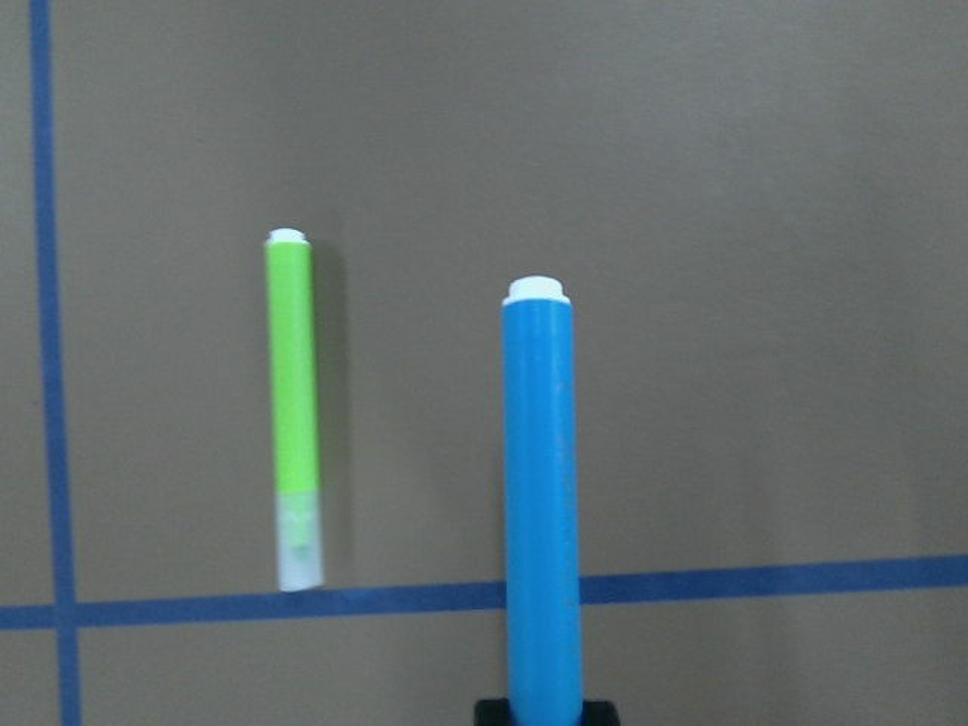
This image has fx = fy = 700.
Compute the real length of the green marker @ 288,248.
13.0 cm
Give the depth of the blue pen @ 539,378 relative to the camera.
13.8 cm
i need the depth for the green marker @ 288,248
24.9 cm
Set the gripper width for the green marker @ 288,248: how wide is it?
1.5 cm
